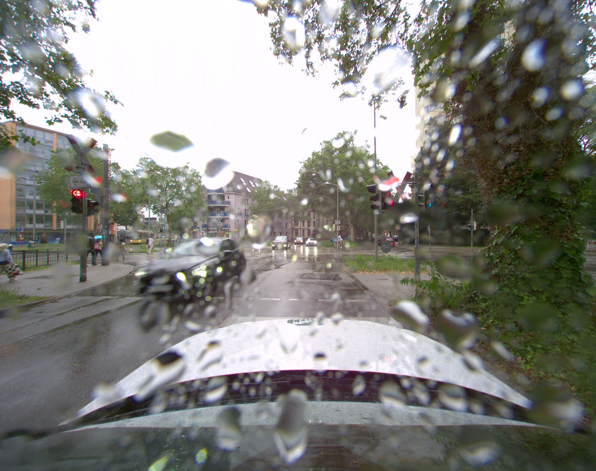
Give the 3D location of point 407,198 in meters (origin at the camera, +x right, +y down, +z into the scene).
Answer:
(3.33, -1.12, 7.06)

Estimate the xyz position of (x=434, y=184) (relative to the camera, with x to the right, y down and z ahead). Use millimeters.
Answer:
(3935, -1470, 6632)

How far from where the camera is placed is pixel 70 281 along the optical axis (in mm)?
7936

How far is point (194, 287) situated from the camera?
5.51m

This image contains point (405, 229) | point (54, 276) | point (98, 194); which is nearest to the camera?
point (98, 194)

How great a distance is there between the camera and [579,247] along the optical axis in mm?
21137

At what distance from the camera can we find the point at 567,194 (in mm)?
22447

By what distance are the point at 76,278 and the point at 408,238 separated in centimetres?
4683

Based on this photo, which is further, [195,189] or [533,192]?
[195,189]

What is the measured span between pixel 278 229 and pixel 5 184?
56.0m

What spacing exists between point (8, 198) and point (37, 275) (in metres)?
56.3

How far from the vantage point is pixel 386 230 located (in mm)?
7167

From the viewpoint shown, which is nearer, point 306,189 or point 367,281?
point 367,281

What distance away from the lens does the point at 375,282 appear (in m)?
7.08

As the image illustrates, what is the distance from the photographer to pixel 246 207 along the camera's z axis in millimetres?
56556

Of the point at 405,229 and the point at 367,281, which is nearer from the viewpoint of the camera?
the point at 367,281

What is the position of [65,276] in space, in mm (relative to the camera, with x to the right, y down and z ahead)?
(-9310, 1653, 8769)

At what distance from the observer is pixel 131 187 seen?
105ft

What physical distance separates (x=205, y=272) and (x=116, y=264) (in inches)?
442

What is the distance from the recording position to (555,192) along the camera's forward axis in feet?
72.0

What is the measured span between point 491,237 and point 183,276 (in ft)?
160

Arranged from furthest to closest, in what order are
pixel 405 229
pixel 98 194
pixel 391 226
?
pixel 405 229, pixel 98 194, pixel 391 226

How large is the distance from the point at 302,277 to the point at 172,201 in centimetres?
4106
